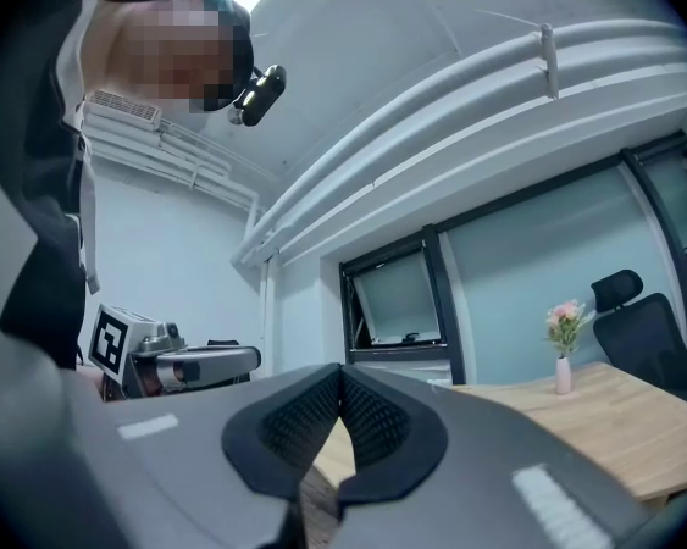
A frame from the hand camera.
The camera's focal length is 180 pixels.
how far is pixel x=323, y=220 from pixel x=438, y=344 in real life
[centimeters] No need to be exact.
132 centimeters.
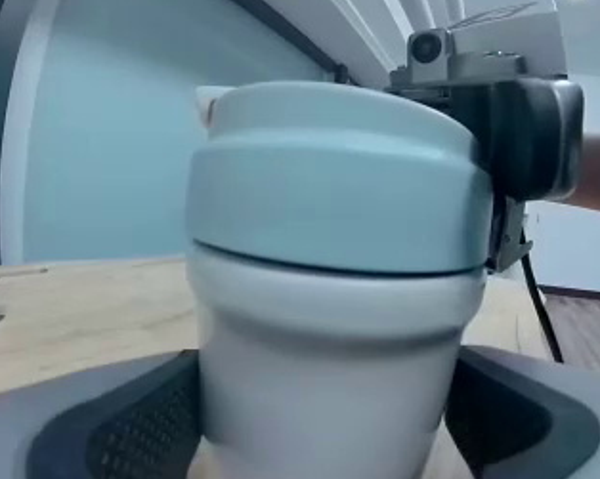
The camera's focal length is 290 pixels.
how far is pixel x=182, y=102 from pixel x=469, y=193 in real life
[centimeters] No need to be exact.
116 centimeters.
